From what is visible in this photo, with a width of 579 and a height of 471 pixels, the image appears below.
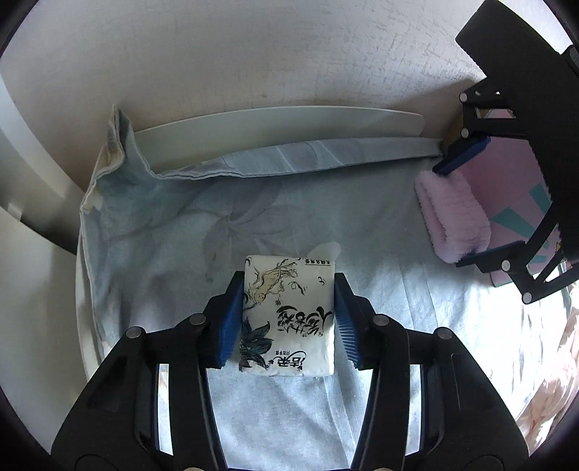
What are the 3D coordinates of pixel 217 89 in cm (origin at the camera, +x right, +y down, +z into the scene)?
(-4.5, -8.8, 11.7)

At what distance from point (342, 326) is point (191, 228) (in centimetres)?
10.3

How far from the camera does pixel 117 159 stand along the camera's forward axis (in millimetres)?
107

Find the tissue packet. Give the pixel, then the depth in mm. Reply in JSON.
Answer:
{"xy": [288, 319], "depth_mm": 99}

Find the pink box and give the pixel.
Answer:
[507,181]

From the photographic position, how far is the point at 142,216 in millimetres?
130

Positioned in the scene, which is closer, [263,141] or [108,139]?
[108,139]

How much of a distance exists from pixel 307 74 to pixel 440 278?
17.6 centimetres

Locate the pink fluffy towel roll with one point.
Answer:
(454, 214)

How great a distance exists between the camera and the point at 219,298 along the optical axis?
0.092 meters

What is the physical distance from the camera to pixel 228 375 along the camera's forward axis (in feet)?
0.338

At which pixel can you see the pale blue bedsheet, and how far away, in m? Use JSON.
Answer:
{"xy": [181, 236], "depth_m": 0.128}

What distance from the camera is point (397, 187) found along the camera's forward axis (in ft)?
0.563

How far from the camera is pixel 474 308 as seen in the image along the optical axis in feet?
0.447

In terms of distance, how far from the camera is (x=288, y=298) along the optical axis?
0.339 feet

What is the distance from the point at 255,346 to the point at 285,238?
2.69 inches

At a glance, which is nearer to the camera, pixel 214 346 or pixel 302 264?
pixel 214 346

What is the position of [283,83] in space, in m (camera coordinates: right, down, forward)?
(-0.004, -0.095, 0.124)

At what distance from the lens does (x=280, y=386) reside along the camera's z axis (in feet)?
0.344

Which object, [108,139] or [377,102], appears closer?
[108,139]

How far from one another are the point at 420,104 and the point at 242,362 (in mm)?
238
